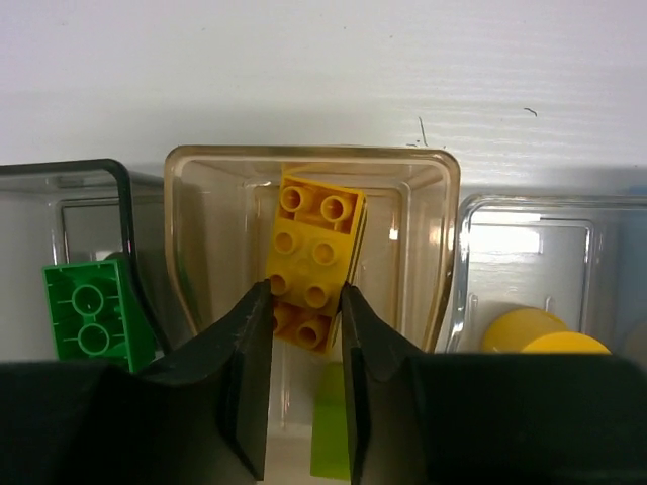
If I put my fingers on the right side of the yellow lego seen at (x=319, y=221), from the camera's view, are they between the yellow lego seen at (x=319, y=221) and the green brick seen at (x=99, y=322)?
No.
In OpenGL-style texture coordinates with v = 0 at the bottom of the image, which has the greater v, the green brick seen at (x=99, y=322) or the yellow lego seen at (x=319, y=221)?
The yellow lego.
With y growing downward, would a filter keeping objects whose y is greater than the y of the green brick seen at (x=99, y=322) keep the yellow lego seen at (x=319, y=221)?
No.
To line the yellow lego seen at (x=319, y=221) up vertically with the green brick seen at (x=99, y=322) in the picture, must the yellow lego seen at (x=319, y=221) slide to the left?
Yes.
